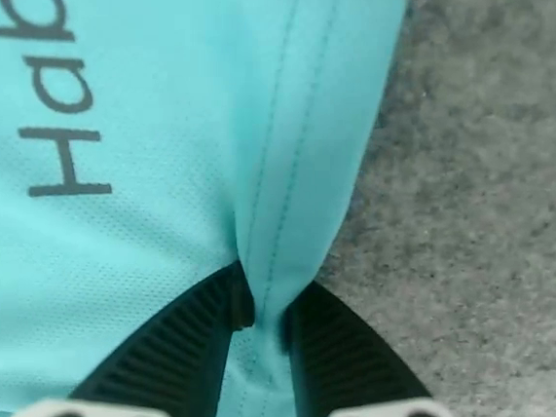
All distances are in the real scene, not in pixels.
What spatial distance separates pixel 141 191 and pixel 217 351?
1.64 inches

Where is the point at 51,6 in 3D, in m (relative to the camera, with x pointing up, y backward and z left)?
(0.039, -0.086, 0.044)

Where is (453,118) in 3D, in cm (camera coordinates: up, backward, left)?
(1.9, -9.2, -3.7)

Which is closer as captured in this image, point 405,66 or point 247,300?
point 405,66

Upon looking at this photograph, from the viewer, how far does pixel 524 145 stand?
0.09 meters

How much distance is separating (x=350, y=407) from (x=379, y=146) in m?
0.05

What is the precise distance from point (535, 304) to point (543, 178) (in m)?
0.04

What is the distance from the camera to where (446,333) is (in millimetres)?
122

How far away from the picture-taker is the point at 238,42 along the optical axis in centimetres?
8.6

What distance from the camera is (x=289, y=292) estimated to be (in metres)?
0.11

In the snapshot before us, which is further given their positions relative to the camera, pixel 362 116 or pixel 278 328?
pixel 278 328

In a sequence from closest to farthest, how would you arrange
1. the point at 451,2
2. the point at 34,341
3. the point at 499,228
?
the point at 451,2 → the point at 499,228 → the point at 34,341

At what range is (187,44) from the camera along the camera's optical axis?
8.8 centimetres

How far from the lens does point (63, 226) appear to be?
11.2 cm

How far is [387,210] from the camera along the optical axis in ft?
0.34

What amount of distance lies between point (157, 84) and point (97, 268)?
54 millimetres

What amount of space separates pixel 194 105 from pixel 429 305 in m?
0.08

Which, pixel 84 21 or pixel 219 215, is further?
pixel 219 215

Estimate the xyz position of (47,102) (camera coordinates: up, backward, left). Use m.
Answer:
(0.023, -0.096, 0.050)

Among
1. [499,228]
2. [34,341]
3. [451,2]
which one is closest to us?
[451,2]

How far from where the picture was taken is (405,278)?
114 millimetres

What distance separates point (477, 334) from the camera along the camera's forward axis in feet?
0.40

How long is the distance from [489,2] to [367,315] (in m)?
0.08
